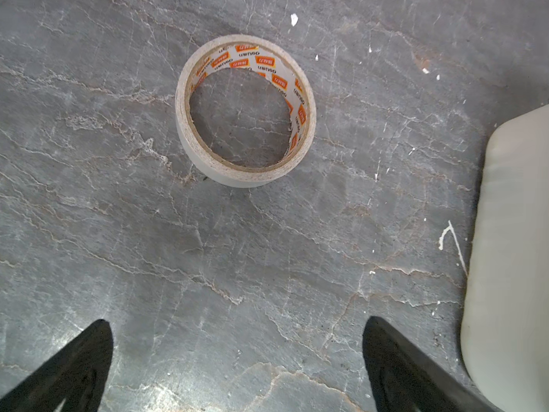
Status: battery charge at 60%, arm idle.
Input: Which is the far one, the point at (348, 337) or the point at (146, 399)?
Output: point at (348, 337)
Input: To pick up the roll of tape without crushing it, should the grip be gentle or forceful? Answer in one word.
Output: Gentle
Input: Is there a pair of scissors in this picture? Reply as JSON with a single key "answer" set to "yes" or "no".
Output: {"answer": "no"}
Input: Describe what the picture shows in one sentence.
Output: A roll of tape lies on a grey veined stone-look surface, with part of a smooth off-white object at the right edge and two dark gripper fingers at the bottom.
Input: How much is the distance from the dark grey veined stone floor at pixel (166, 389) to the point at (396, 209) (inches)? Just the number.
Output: 7.8
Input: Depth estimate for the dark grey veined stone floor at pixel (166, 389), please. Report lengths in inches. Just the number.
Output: 5.8
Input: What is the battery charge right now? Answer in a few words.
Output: 60%
